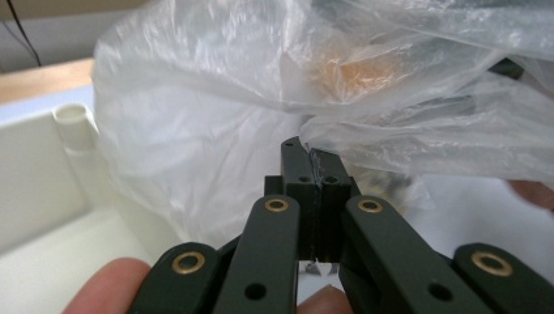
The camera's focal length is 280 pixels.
When point (340, 152) and point (157, 255) are compared by distance to the camera, the closer is point (340, 152).
Going straight from point (96, 226) to point (337, 238) covers 19.2 centimetres.
Point (538, 246) sits 24.6 centimetres from the camera.
Of point (337, 238) and point (435, 219), the one sitting further away is point (435, 219).
